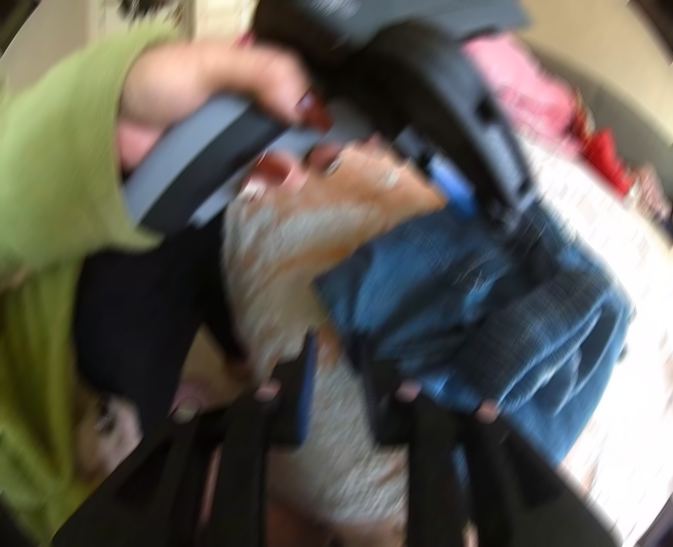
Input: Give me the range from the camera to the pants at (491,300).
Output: About 4.7 in.
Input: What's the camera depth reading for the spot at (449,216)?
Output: About 6.4 in.
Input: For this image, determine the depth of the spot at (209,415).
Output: About 2.7 in.
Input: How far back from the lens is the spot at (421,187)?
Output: About 9.1 in.
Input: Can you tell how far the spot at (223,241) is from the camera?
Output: About 10.0 in.
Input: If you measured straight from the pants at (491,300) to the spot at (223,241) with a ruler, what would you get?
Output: About 9.4 in.
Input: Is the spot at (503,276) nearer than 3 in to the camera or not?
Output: No.
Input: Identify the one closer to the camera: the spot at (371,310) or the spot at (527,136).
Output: The spot at (371,310).
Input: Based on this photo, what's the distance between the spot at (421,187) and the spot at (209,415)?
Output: About 9.3 in.
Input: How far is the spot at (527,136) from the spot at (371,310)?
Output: About 28.9 in.
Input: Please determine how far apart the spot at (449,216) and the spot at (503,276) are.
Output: About 2.2 in.
